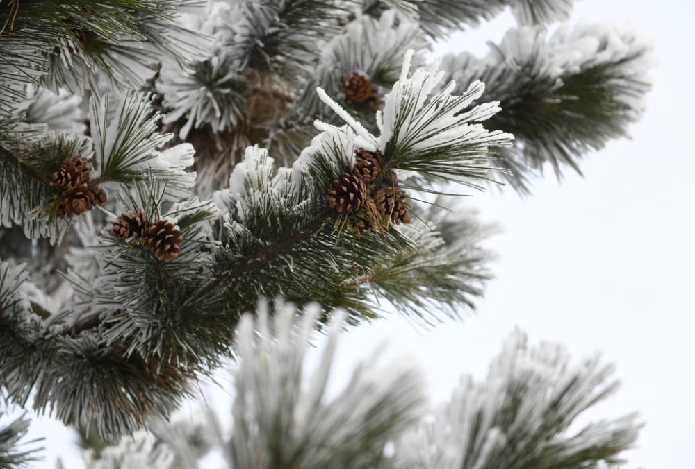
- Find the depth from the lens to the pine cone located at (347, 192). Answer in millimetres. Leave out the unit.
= 1118
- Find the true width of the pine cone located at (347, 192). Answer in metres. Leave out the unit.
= 0.041
